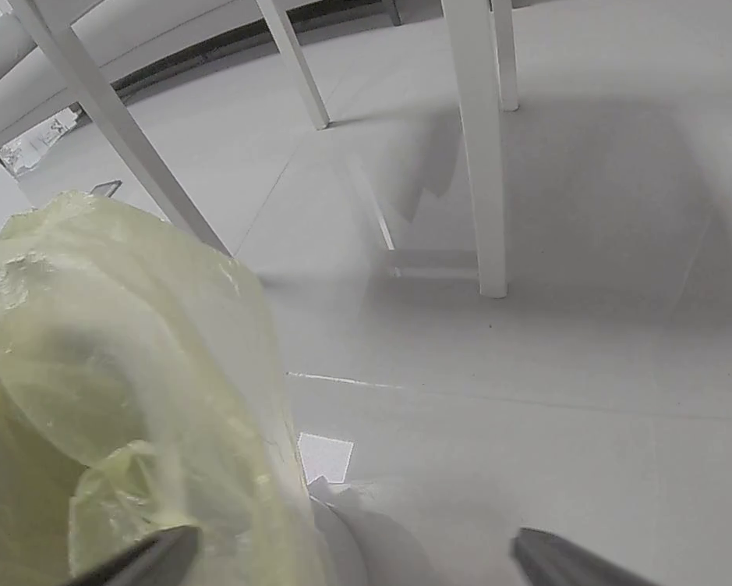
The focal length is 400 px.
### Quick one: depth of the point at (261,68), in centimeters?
Around 111.3 cm.

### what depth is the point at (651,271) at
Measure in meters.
I'd say 0.356 m.

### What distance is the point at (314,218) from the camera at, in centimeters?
55.7 cm, roughly.

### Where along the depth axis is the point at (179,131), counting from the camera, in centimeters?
98.9 cm.

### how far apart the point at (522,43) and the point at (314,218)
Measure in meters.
Roughly 0.611 m.

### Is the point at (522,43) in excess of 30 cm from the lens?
yes

